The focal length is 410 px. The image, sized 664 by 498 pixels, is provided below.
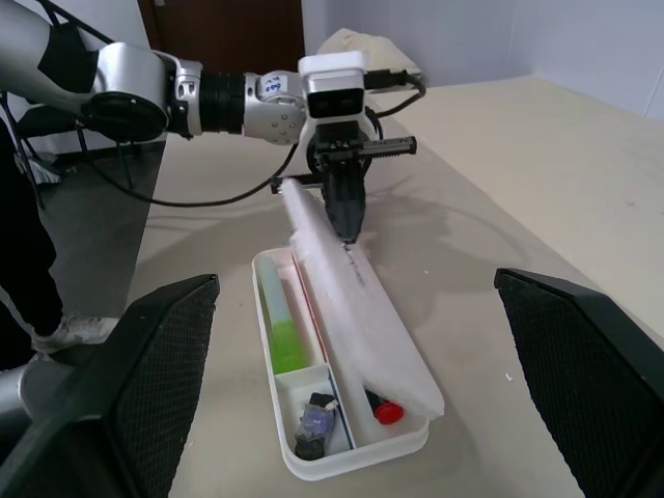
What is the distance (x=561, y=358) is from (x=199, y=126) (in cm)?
36.3

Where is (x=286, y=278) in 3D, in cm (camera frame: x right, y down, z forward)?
(-3.4, 2.6, 35.4)

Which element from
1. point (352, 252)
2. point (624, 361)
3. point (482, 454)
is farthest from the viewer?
point (352, 252)

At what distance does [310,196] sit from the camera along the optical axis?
33.3 cm

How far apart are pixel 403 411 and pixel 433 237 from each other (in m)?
0.197

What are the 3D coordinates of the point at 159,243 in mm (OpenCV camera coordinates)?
(-167, -5, 408)

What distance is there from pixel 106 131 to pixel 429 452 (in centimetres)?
34.2

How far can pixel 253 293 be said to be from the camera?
342 mm

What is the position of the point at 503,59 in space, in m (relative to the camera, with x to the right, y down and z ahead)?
(0.386, -0.412, 0.882)

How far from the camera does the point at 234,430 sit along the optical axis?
0.801 feet

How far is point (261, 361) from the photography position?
0.285 metres

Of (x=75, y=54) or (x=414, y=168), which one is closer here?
(x=75, y=54)

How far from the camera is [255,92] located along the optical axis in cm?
36.5

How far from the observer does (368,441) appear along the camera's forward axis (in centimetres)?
23.1

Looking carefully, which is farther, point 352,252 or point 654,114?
point 654,114

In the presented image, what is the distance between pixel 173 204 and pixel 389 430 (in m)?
0.343

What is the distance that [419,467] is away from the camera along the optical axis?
8.57 inches

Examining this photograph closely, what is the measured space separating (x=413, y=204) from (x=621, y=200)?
0.222 meters

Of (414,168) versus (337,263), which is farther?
(414,168)

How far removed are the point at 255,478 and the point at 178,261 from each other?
221 mm

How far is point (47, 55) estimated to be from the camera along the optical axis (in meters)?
0.303

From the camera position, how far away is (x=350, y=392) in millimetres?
258

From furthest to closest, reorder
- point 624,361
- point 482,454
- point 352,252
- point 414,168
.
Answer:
1. point 414,168
2. point 352,252
3. point 482,454
4. point 624,361
